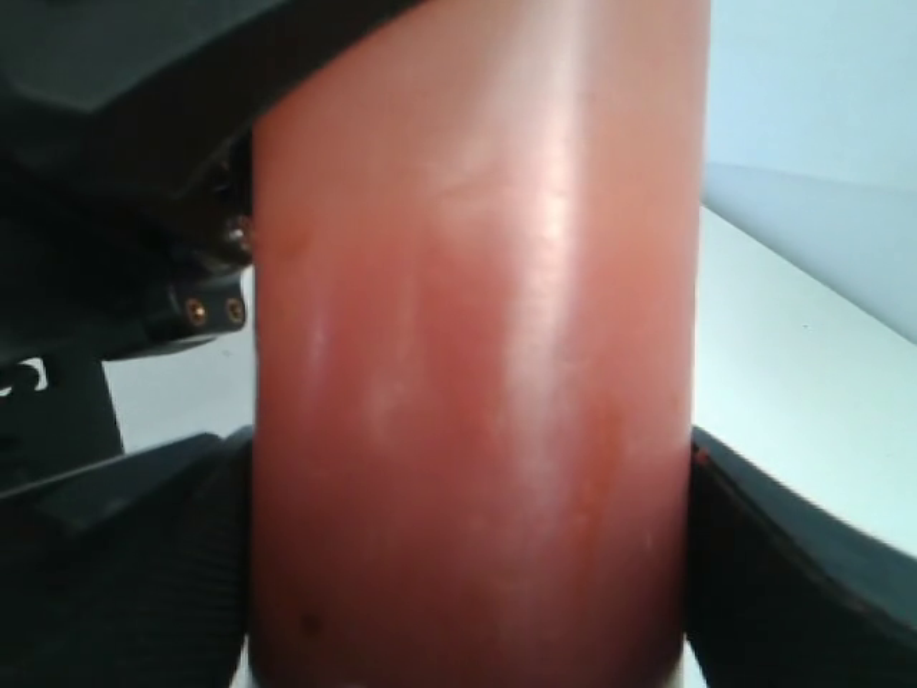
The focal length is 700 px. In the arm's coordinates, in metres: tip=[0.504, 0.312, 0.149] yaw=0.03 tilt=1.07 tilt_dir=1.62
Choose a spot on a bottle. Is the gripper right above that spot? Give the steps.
Bottle: pixel (479, 185)
Going straight down, the gripper lands at: (468, 513)
Gap right in the picture ≈ 0.001 m
Gap up in the picture ≈ 0.014 m
Picture right, in the arm's axes = (cos(yaw), sin(yaw)) = (cos(0.03), sin(0.03)) = (1.000, 0.030)
Picture up, in the arm's axes = (-sin(yaw), cos(yaw)) = (-0.030, 1.000)
Move = gap right * picture right + gap up * picture up = 0.001 * (1.000, 0.030) + 0.014 * (-0.030, 1.000) = (0.001, 0.014) m
Target = tip + move = (0.504, 0.312) + (0.001, 0.014) = (0.505, 0.326) m
Distance to move = sqrt(0.001^2 + 0.014^2) = 0.014 m
Lined up (within 0.02 m)? 0.014 < 0.02, so yes
